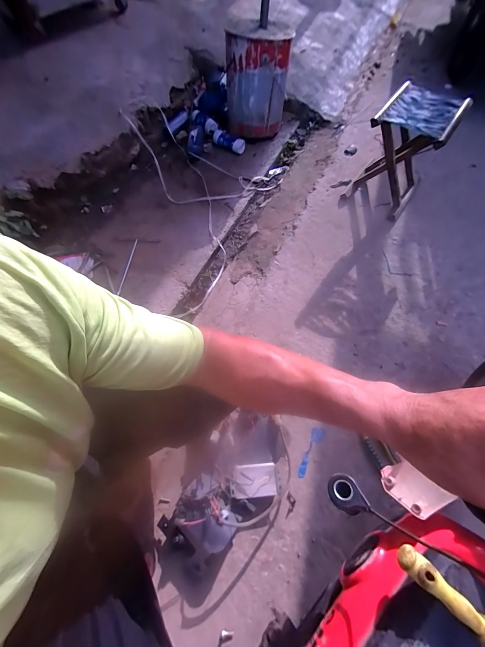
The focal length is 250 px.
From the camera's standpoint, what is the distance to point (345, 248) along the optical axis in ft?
3.198

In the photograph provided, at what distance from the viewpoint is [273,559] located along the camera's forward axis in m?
0.581

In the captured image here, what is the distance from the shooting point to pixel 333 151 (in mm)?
1261

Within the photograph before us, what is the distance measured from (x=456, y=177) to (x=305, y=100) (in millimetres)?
857

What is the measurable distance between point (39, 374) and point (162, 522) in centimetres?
59.2

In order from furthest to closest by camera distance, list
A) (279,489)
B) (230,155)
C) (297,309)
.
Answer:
(230,155)
(297,309)
(279,489)

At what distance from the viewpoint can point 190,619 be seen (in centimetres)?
54.1

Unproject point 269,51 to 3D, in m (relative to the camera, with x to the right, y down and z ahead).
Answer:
(0.103, -1.034, 0.950)

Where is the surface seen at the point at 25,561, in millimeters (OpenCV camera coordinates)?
(-171, 187, 197)

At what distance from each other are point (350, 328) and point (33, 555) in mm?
827

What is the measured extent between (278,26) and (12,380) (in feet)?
5.253

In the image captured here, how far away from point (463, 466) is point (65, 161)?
54.62 inches

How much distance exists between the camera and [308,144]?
130.8 cm

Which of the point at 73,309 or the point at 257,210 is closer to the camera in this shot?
the point at 73,309

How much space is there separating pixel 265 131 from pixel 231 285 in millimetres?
905

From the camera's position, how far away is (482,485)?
0.163 meters

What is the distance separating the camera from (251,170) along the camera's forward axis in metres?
1.247

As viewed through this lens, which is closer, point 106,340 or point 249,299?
point 106,340

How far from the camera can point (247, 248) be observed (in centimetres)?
98.5

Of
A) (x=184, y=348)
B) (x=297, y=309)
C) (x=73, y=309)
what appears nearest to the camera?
(x=73, y=309)

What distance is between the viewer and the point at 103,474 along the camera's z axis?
0.398 metres

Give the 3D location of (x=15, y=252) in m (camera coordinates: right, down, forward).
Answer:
(-0.166, -0.052, 0.182)

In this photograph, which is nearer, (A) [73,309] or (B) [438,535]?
(A) [73,309]
